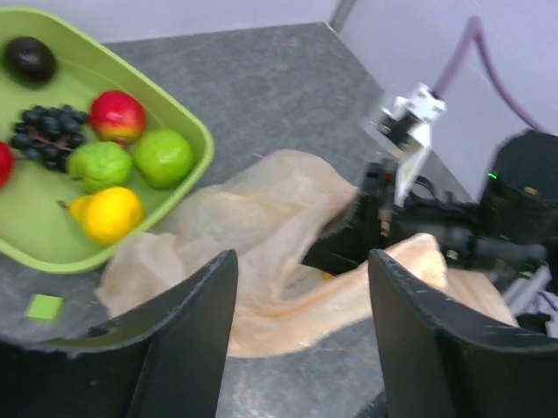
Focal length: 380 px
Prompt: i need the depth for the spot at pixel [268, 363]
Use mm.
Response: 485 mm

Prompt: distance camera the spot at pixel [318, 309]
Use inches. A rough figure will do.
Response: 9 in

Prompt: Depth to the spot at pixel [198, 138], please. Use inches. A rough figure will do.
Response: 21 in

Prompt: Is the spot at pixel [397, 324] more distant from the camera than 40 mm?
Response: yep

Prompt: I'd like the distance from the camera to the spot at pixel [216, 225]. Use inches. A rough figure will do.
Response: 16 in

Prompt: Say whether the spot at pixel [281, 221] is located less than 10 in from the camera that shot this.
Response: nope

